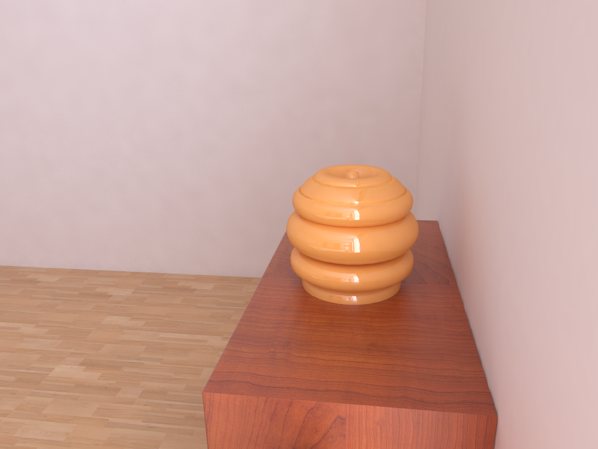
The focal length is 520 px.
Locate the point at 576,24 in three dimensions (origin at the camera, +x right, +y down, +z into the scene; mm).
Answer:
(243, -174, 452)

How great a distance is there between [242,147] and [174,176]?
0.37 meters

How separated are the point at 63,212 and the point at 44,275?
344mm

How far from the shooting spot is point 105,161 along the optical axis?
2.51 metres

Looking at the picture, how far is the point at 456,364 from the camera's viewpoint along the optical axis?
2.63 feet

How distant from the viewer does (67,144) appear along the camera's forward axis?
2508 millimetres

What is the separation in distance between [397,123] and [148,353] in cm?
139

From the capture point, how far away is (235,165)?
7.92 ft

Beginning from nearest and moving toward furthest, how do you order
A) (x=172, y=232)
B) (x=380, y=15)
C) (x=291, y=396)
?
(x=291, y=396) < (x=380, y=15) < (x=172, y=232)

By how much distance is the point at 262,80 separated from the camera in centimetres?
227

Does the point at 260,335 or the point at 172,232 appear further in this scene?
the point at 172,232

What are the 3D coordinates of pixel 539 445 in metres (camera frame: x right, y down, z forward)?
(0.24, 0.22, 0.52)

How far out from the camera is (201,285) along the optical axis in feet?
8.25

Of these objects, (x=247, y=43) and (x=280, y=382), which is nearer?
(x=280, y=382)

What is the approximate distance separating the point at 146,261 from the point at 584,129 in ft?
8.08

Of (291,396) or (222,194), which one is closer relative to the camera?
(291,396)

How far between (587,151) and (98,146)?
2.41 metres

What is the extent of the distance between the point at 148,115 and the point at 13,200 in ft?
2.94

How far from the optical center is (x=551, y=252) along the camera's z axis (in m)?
0.50

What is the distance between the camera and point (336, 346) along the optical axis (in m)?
0.86

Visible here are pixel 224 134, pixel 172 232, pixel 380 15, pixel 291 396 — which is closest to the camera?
pixel 291 396

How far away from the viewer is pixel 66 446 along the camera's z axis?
151cm

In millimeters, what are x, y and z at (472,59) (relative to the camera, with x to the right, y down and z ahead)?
(325, -308, 967)
